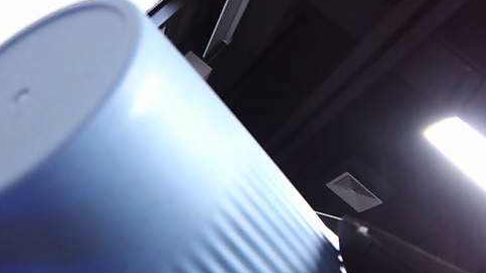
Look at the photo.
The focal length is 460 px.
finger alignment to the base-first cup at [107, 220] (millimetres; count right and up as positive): [-13, 31]
